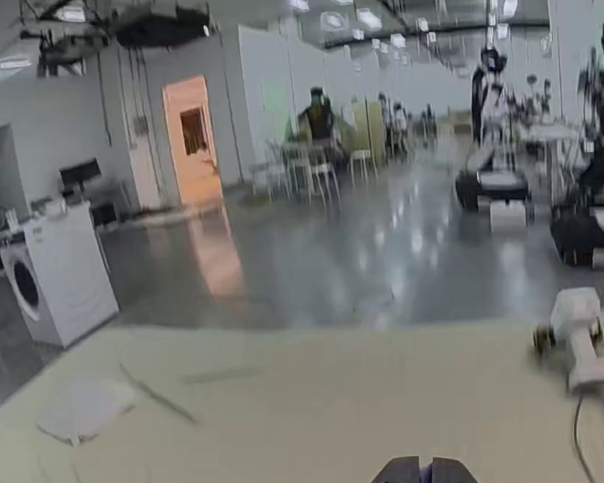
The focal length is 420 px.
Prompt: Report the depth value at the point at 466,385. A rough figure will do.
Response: 0.8 metres

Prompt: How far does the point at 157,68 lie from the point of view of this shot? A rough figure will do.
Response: 7.5 metres

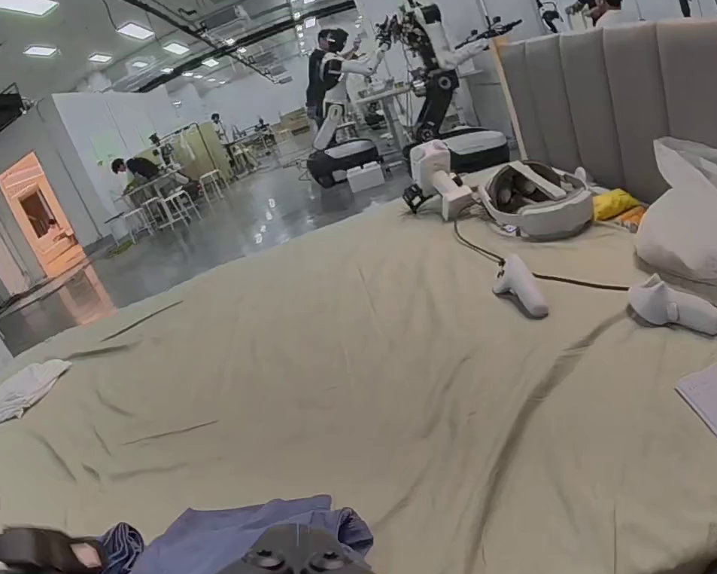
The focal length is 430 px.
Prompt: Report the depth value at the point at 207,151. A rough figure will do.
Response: 6.6 metres

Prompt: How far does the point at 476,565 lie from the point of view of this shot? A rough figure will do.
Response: 0.3 metres

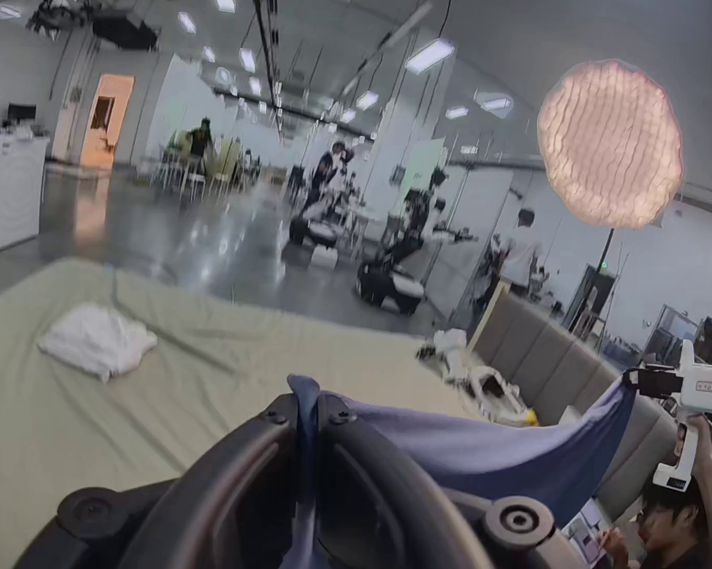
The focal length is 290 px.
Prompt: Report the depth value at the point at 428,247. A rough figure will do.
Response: 4.2 metres

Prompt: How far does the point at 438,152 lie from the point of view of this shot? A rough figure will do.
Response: 3.7 metres

